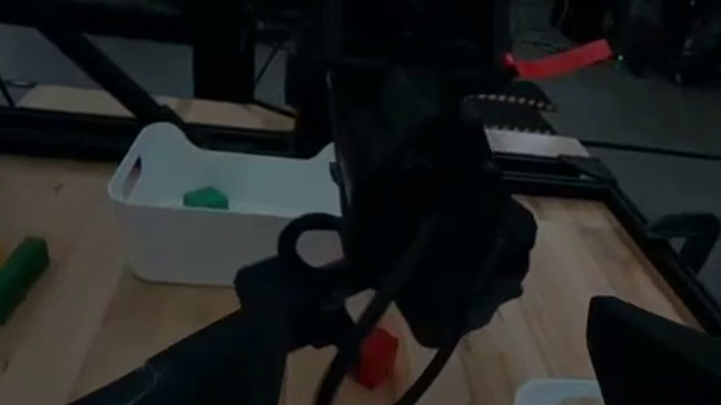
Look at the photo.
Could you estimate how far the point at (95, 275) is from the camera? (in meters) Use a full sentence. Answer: The point at (95, 275) appears at a camera distance of 0.454 meters.
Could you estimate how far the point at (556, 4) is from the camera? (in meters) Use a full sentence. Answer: The point at (556, 4) appears at a camera distance of 4.647 meters.
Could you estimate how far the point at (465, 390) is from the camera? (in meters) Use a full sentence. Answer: The point at (465, 390) appears at a camera distance of 0.401 meters.
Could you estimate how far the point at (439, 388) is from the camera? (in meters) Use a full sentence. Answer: The point at (439, 388) appears at a camera distance of 0.399 meters.
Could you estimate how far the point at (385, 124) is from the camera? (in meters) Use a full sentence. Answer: The point at (385, 124) appears at a camera distance of 0.215 meters.
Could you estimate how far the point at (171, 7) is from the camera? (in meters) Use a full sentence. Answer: The point at (171, 7) appears at a camera distance of 0.882 meters.
